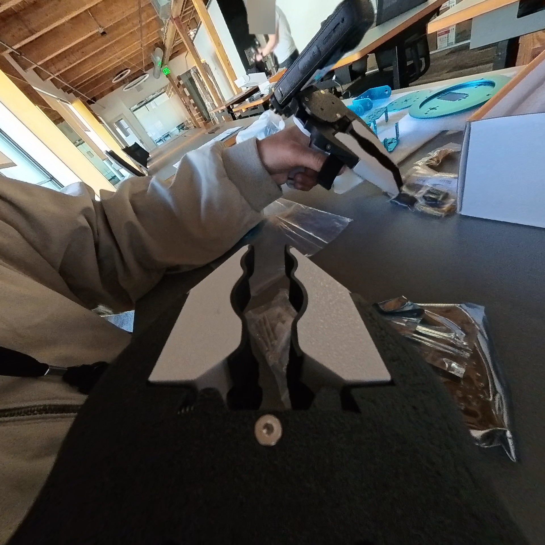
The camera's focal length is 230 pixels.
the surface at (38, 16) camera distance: 3.70 m
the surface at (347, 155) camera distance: 0.26 m
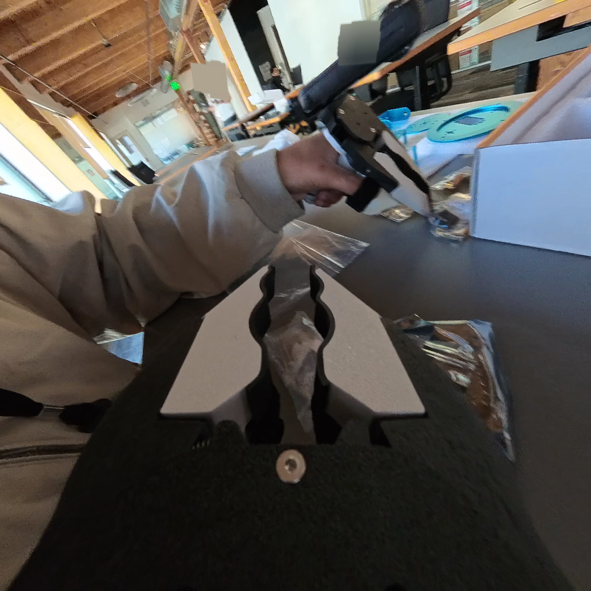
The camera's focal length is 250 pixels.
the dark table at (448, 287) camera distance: 0.22 m
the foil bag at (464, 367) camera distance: 0.15 m
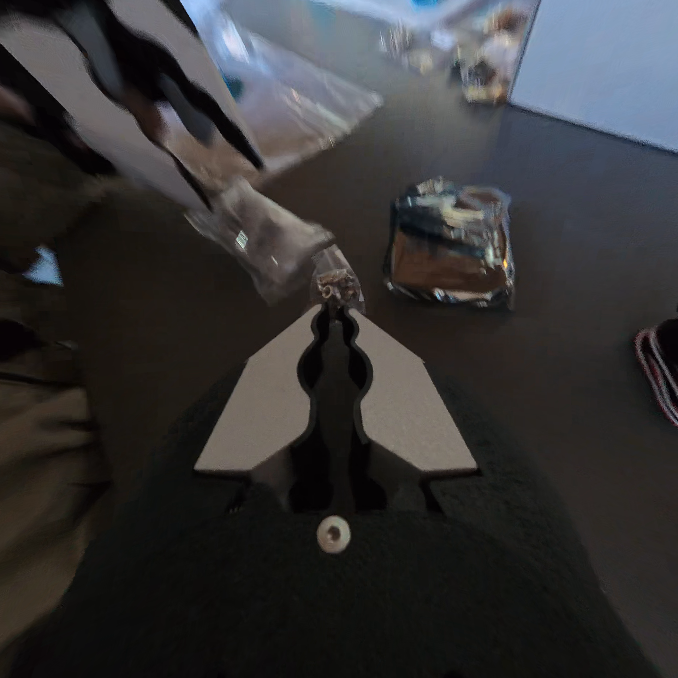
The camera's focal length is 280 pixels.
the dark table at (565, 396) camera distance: 0.14 m
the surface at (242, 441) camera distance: 0.07 m
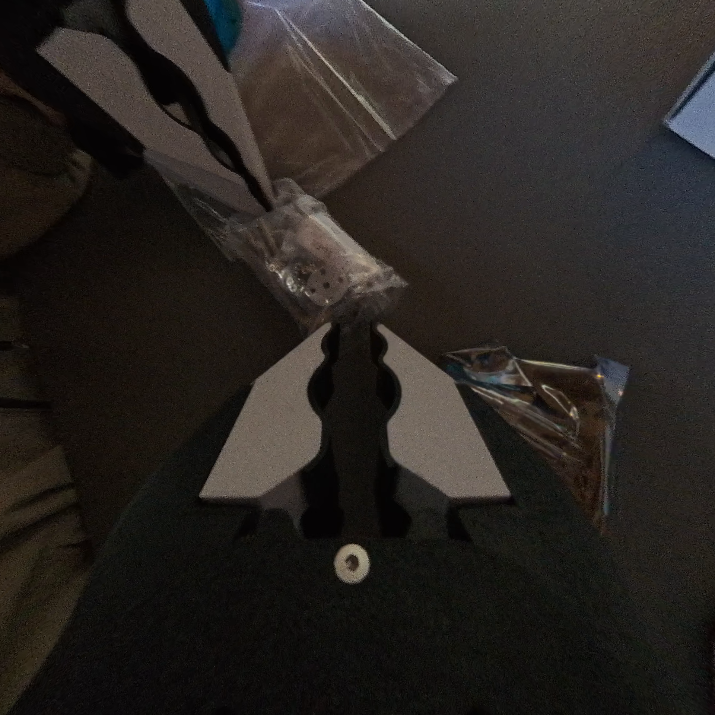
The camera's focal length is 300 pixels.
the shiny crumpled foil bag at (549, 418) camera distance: 0.13 m
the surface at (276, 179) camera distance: 0.19 m
